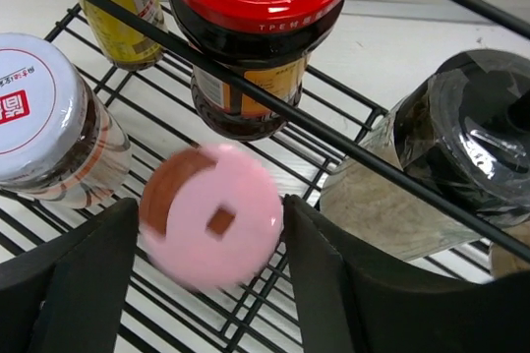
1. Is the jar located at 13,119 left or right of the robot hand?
Left
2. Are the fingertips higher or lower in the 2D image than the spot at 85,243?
Higher
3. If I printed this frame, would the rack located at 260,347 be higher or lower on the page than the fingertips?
Lower
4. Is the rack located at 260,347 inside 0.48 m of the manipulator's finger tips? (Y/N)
Y
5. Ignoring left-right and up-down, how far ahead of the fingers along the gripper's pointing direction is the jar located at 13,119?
0.026 m
